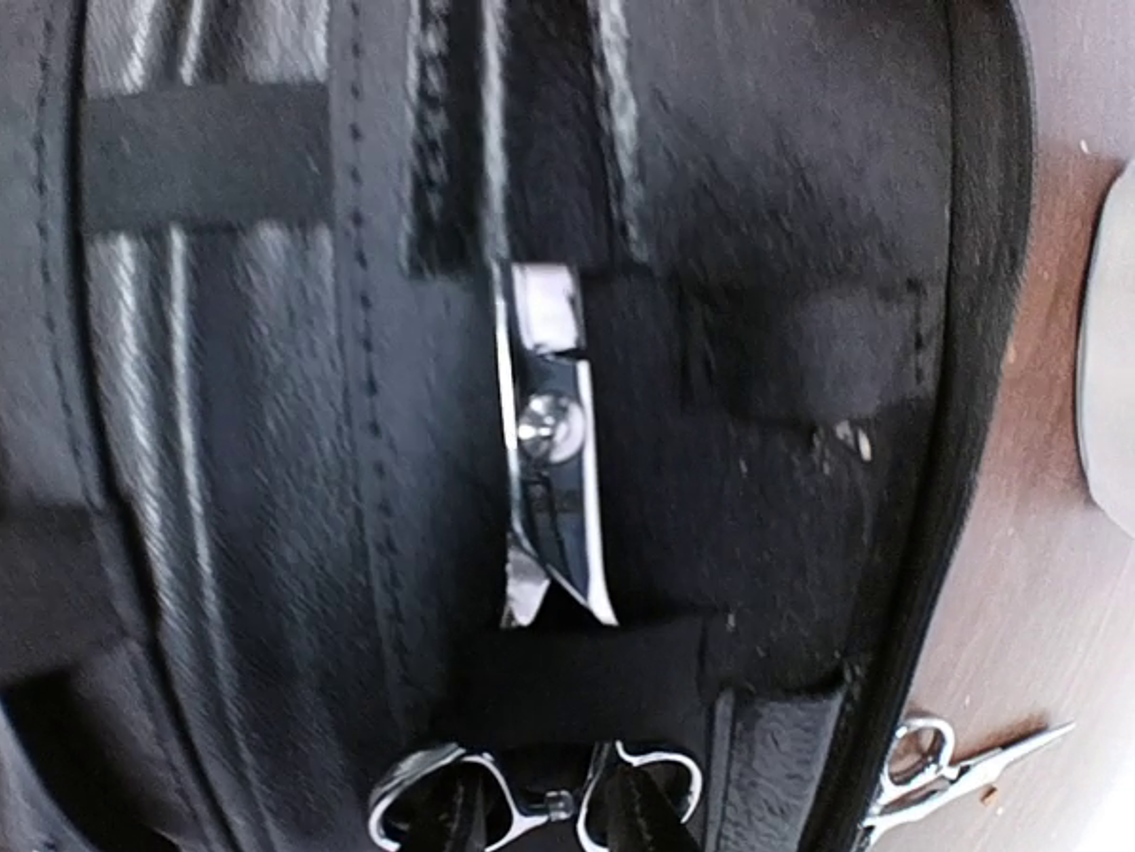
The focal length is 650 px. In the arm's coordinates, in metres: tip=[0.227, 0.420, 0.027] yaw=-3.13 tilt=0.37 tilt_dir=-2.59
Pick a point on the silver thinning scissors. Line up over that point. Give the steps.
Silver thinning scissors: at (909, 797)
Where the gripper would land: (546, 798)
Offset right in the picture: about 0.123 m
Offset up in the picture: about -0.068 m
Picture right, in the arm's axes = (cos(yaw), sin(yaw)) = (cos(-3.13), sin(-3.13)) = (-1.000, -0.012)
Picture up, in the arm's axes = (-sin(yaw), cos(yaw)) = (0.012, -1.000)
Move = offset right * picture right + offset up * picture up = 0.123 * (-1.000, -0.012) + (-0.068) * (0.012, -1.000) = (-0.124, 0.067) m
Goal = tip + move = (0.227, 0.420) + (-0.124, 0.067) = (0.103, 0.487) m
Distance to move = sqrt((-0.124)^2 + 0.067^2) = 0.141 m
Lined up already (within 0.02 m)? 0.141 >= 0.02, so no
